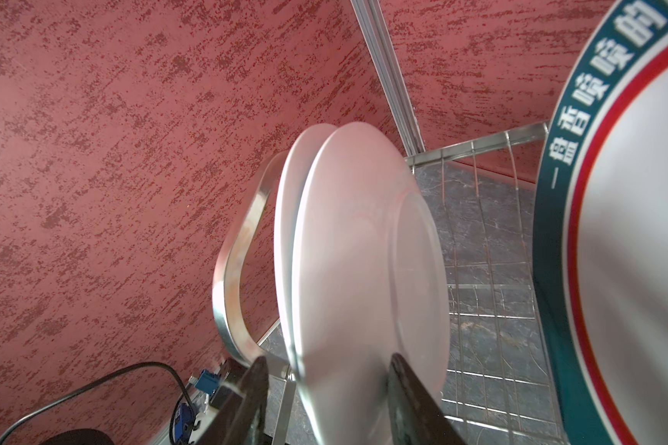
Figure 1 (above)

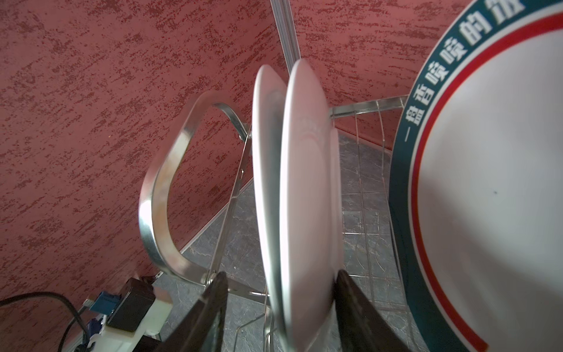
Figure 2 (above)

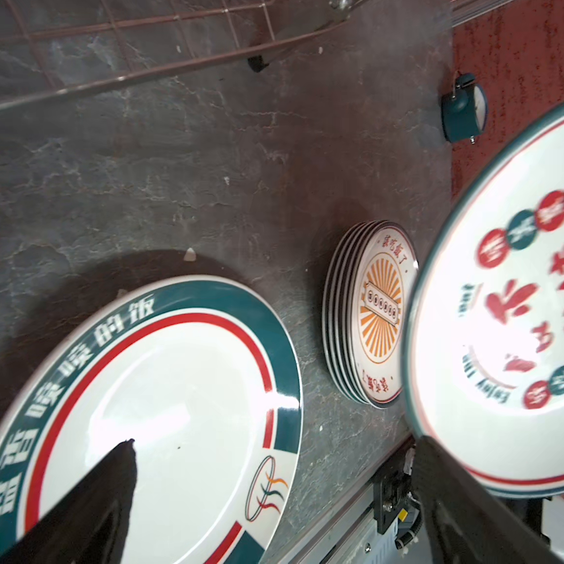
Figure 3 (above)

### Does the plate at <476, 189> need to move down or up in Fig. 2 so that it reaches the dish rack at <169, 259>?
down

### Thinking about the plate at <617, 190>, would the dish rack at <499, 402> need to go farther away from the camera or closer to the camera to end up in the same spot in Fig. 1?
closer

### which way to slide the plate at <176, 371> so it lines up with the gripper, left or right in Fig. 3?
right

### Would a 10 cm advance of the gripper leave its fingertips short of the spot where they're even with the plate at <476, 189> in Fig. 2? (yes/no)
No

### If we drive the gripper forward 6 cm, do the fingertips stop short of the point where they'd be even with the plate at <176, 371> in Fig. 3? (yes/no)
Yes

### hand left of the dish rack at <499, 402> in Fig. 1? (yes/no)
Yes

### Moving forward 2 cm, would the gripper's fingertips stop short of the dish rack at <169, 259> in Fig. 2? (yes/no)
Yes

